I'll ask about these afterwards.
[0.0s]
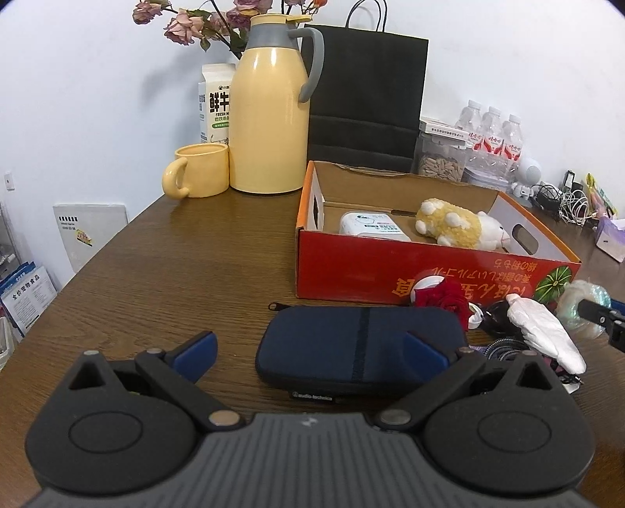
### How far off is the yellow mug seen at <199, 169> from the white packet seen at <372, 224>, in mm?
302 millimetres

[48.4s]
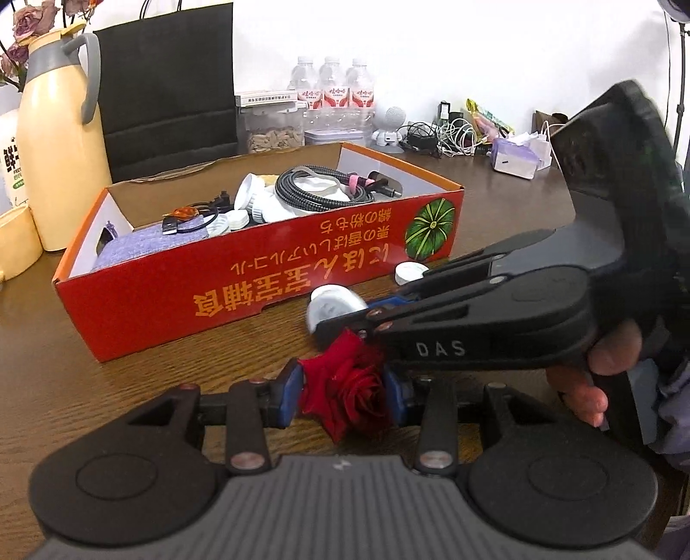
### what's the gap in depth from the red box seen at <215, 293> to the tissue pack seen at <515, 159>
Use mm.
413 millimetres

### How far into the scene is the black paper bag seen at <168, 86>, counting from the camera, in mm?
401 millimetres

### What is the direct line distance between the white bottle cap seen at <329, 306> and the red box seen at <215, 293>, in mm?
77 millimetres

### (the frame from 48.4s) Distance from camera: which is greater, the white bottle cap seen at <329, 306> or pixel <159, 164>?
pixel <159, 164>

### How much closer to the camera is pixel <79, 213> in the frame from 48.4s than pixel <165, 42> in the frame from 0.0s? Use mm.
222 millimetres

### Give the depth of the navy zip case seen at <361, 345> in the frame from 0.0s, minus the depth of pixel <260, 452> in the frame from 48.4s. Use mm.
115 millimetres

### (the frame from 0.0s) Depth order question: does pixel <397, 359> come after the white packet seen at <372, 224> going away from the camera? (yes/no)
no

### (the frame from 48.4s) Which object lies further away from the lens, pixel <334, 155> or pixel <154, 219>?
pixel <334, 155>

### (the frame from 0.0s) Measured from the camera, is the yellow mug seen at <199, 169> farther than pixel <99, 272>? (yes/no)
yes

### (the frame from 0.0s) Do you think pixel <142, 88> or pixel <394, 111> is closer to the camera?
pixel <394, 111>

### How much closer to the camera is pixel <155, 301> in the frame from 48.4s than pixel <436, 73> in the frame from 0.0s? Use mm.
369 millimetres

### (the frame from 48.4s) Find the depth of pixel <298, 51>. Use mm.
552 millimetres

